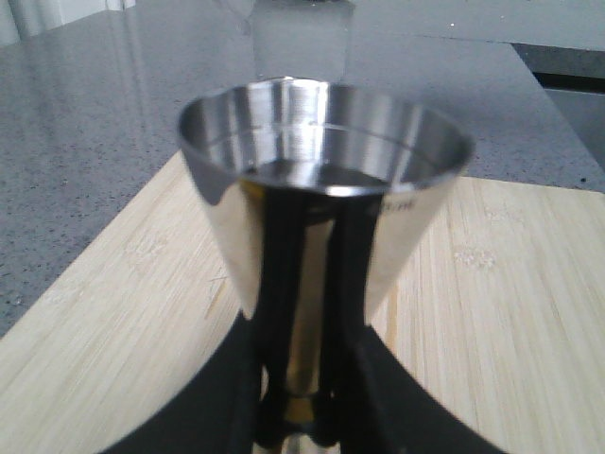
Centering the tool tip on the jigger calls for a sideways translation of 0.2 cm left.
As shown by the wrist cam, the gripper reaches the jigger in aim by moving up.
